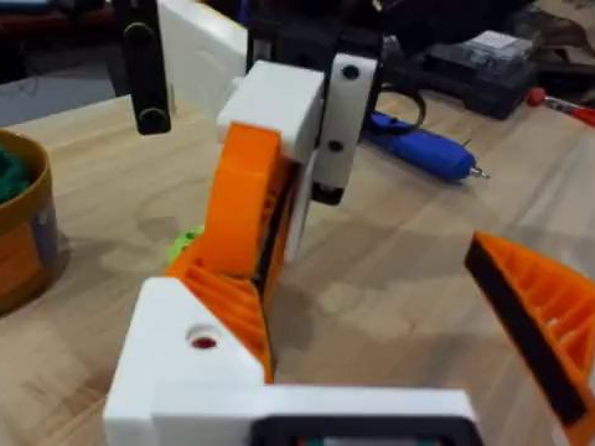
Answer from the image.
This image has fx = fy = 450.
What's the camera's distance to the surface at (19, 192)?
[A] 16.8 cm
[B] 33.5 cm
B
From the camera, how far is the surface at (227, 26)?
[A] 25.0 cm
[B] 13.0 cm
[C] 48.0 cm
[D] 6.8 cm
A
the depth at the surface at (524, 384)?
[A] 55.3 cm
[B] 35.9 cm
B
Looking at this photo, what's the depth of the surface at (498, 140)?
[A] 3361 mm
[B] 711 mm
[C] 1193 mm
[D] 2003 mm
B
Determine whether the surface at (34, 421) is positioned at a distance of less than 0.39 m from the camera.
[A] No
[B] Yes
B
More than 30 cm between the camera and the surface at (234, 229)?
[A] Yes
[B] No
B
